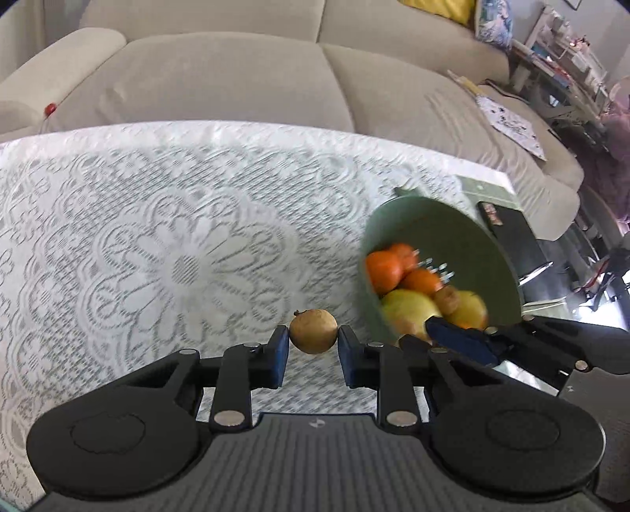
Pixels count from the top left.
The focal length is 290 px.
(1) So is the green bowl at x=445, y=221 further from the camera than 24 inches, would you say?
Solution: No.
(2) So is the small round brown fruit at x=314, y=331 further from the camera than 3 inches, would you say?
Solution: Yes.
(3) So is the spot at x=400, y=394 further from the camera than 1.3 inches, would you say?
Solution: Yes.
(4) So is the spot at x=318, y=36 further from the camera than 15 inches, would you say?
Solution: Yes.
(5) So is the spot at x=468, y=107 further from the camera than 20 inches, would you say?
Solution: Yes.
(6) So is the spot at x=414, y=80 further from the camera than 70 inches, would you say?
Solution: No.
